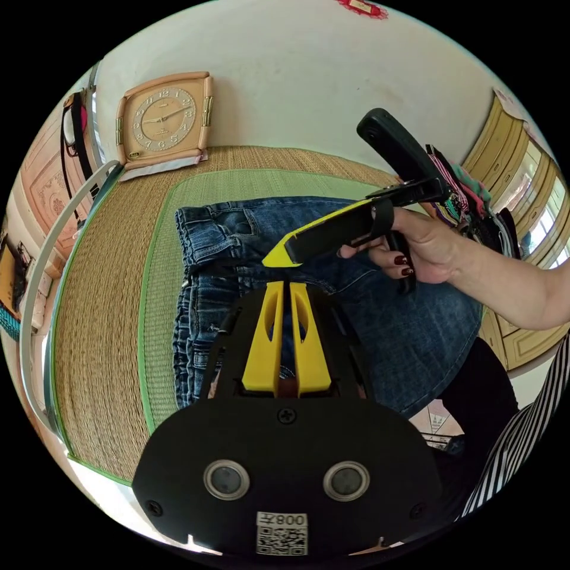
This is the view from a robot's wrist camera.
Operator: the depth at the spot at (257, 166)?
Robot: Approx. 48.5 centimeters
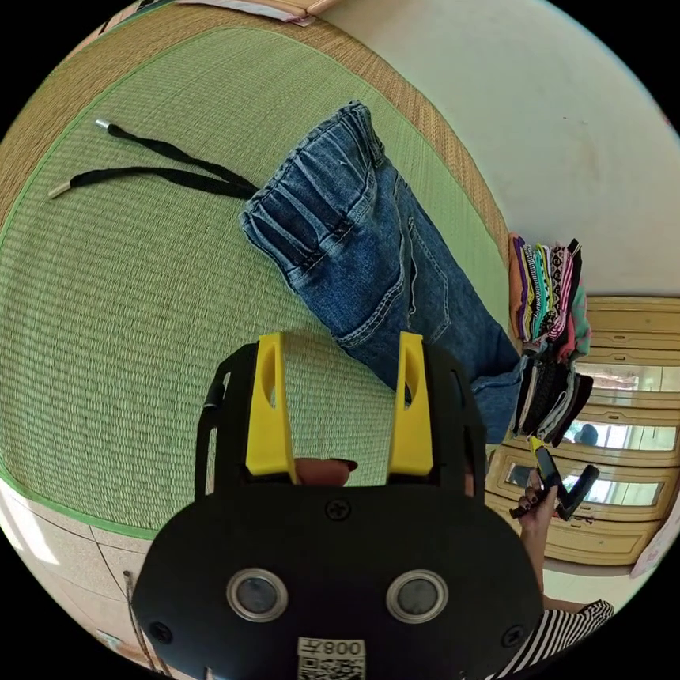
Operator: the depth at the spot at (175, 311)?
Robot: Approx. 13.3 centimeters
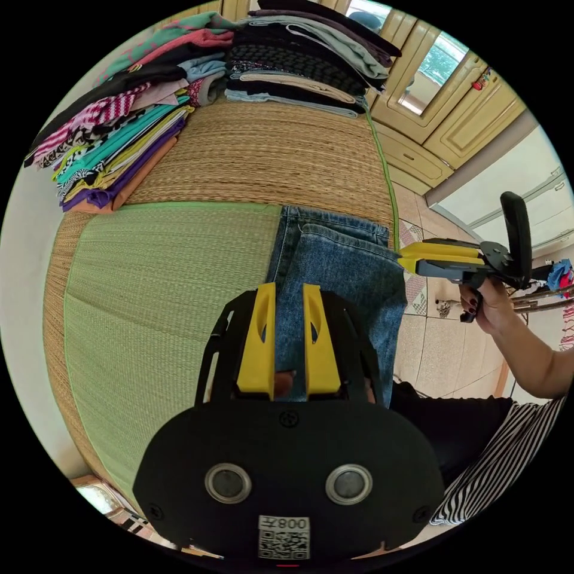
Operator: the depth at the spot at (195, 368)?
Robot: Approx. 21.8 centimeters
